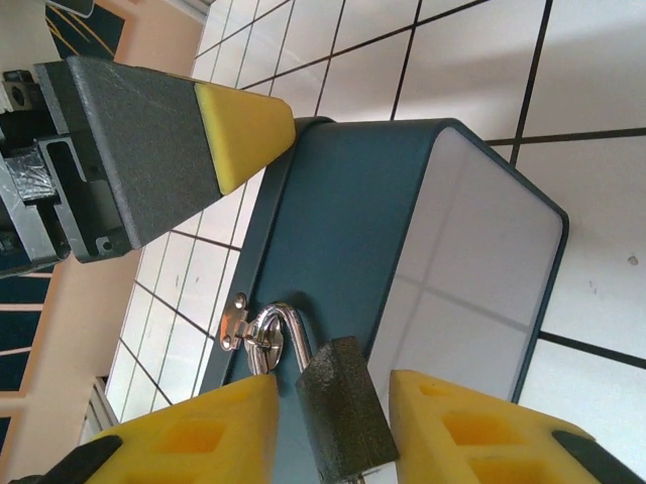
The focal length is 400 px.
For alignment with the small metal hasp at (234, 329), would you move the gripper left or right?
left
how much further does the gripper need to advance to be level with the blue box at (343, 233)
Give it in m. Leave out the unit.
0.043
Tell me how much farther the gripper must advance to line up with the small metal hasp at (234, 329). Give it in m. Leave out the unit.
0.051
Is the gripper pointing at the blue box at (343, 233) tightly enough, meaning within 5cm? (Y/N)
Y
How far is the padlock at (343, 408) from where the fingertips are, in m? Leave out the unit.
0.006
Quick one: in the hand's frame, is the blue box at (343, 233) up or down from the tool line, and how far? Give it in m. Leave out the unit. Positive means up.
0.021
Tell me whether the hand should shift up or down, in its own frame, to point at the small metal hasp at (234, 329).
down
